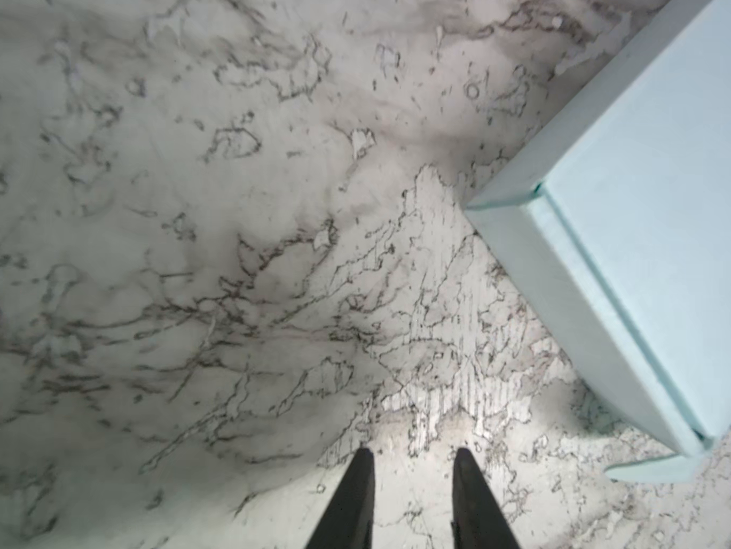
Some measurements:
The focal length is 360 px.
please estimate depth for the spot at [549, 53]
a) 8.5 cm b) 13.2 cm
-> b) 13.2 cm
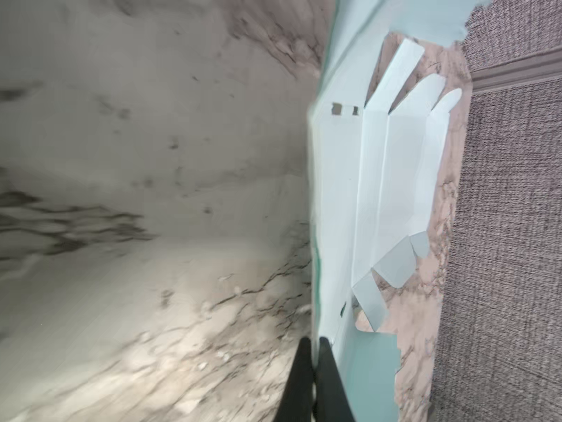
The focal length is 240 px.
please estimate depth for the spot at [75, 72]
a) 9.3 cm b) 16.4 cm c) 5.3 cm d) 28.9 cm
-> a) 9.3 cm
